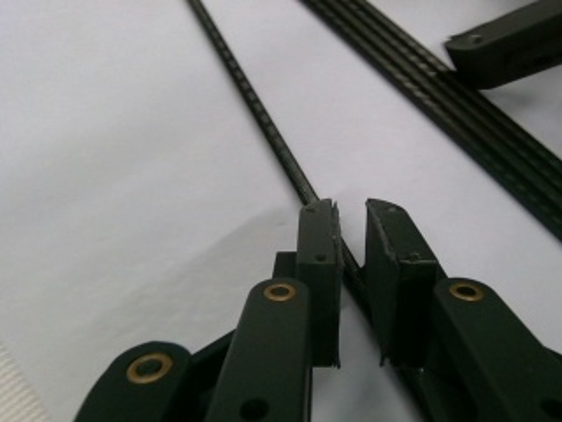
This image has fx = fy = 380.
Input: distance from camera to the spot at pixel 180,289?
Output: 0.109m.
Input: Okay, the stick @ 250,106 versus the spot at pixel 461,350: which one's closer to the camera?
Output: The spot at pixel 461,350.
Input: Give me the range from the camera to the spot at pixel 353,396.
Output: 0.099m.
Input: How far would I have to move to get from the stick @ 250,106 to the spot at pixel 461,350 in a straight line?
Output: 0.103m.
